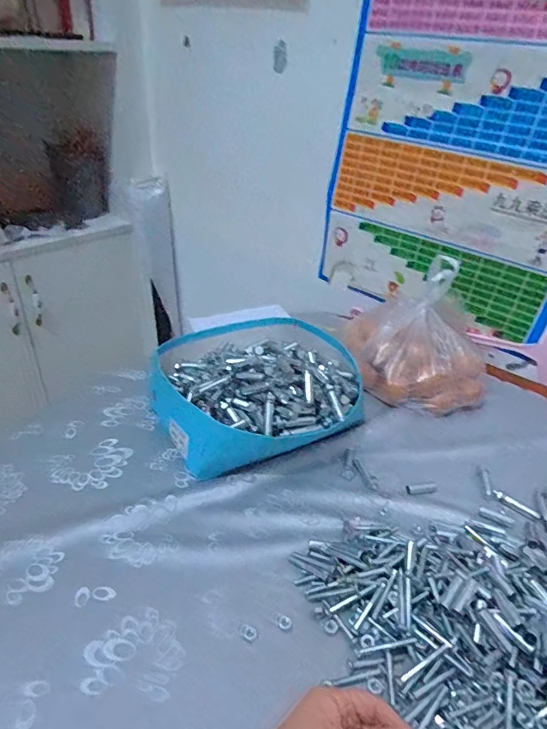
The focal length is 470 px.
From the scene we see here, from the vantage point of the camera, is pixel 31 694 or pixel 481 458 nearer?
pixel 31 694

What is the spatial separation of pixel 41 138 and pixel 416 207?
94.2 centimetres

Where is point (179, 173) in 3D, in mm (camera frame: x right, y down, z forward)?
(-259, -518, 1303)

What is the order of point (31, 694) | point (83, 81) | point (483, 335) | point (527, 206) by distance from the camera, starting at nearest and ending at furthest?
point (31, 694) < point (527, 206) < point (483, 335) < point (83, 81)

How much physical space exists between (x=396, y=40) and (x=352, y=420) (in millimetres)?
626

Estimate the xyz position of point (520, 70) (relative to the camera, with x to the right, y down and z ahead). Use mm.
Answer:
(351, -416, 713)

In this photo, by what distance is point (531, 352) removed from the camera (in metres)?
0.850

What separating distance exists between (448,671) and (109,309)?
1.247 meters

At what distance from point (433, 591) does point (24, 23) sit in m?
1.357

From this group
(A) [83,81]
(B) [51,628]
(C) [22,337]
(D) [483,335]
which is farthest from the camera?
(C) [22,337]

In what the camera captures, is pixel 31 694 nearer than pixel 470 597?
Yes

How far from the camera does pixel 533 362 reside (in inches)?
33.62

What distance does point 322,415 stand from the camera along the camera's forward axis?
59.2cm

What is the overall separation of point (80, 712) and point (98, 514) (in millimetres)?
209

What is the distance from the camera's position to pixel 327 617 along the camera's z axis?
448 millimetres

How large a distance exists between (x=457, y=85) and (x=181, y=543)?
0.793 meters

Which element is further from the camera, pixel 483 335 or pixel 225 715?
pixel 483 335

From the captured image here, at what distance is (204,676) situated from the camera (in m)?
0.401

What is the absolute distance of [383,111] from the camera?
0.858 m

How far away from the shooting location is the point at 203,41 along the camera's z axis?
1.113 m

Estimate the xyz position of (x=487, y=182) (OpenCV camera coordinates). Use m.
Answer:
(0.342, -0.289, 0.789)

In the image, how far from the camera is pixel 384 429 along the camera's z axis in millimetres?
689

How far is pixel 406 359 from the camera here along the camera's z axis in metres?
0.744
